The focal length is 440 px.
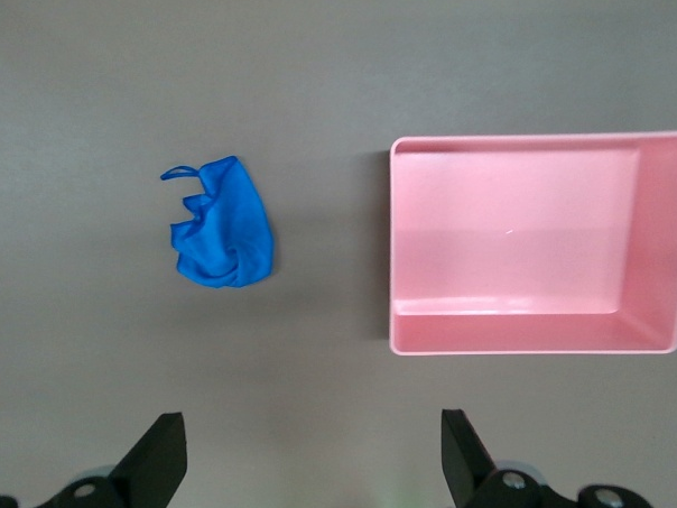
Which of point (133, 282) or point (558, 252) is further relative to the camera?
point (133, 282)

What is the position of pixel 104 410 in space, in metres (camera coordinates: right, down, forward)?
(-0.353, 0.237, 0.648)

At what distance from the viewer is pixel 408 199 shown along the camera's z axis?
0.55 m

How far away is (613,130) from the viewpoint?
526 millimetres

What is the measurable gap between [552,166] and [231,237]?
16.29 inches

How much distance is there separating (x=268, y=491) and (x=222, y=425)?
0.433ft

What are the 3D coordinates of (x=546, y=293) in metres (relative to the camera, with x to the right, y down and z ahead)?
(0.277, 0.053, 0.573)

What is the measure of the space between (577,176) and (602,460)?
42.0 centimetres

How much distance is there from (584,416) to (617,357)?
0.10 metres

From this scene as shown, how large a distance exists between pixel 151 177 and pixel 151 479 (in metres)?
0.51

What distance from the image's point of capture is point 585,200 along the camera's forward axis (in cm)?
54.3

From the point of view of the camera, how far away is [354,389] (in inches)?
24.42

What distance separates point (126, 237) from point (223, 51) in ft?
0.90

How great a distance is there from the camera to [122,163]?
566 millimetres

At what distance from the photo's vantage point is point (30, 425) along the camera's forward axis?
0.66 meters

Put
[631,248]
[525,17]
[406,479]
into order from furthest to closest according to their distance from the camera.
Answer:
[406,479]
[631,248]
[525,17]

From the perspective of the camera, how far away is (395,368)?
609 mm

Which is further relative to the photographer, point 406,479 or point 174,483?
point 406,479

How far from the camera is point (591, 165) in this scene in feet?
1.75

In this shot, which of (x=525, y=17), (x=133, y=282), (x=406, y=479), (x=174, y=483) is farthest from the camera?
(x=406, y=479)

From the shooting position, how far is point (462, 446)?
121mm

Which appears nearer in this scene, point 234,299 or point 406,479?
point 234,299

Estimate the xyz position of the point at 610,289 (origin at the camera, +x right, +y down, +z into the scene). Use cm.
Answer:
(36.1, 4.8, 56.7)
